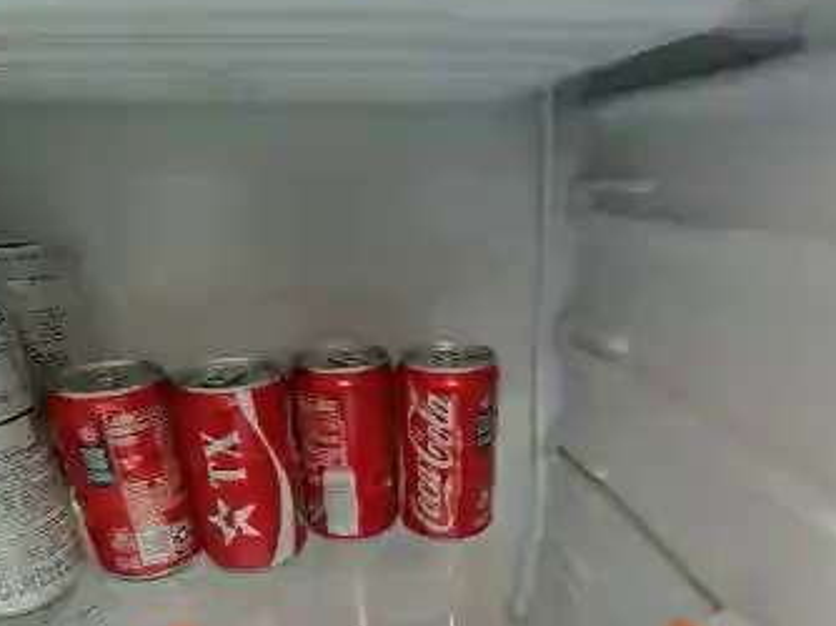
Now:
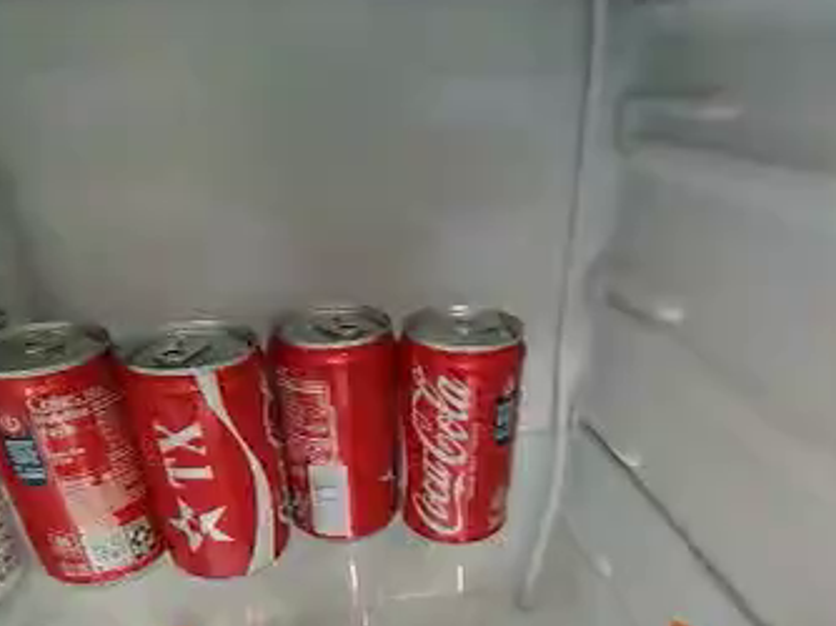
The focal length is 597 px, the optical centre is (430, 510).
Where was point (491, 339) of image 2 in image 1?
[470, 363]
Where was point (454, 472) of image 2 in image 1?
[443, 474]
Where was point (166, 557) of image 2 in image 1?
[202, 553]
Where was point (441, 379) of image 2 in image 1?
[430, 396]
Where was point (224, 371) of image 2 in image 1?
[257, 390]
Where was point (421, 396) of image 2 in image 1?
[415, 412]
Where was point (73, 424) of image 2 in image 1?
[136, 435]
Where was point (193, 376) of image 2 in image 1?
[234, 394]
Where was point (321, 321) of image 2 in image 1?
[333, 355]
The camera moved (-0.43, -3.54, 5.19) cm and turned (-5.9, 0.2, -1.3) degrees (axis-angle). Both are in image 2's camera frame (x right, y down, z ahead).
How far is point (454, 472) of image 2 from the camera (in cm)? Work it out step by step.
Same point in image 1: (443, 474)
Lens distortion: small
With the camera's turn undone = (443, 474) rotated by (5.9, -0.2, 1.3) degrees = (443, 412)
Parallax in y = 412 - 472 = -60 px
Pixels from centre = 412 - 510 = -98 px
Depth = (focal length * move down - pixels from centre * move ahead) / parallax = (597 * (-3.54) - (-98) * 5.19) / (-60) = (-2113.38 - (-508.62)) / (-60) = -1604.76 / (-60) = 26.7 cm
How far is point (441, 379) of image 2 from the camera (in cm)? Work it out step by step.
Same point in image 1: (430, 396)
Lens distortion: small
With the camera's turn undone = (430, 396) rotated by (5.9, -0.2, 1.3) degrees = (431, 331)
Parallax in y = 331 - 379 = -48 px
Pixels from centre = 331 - 510 = -179 px
Depth = (focal length * move down - pixels from centre * move ahead) / parallax = (597 * (-3.54) - (-179) * 5.19) / (-48) = (-2113.38 - (-929.01)) / (-48) = -1184.37 / (-48) = 24.7 cm
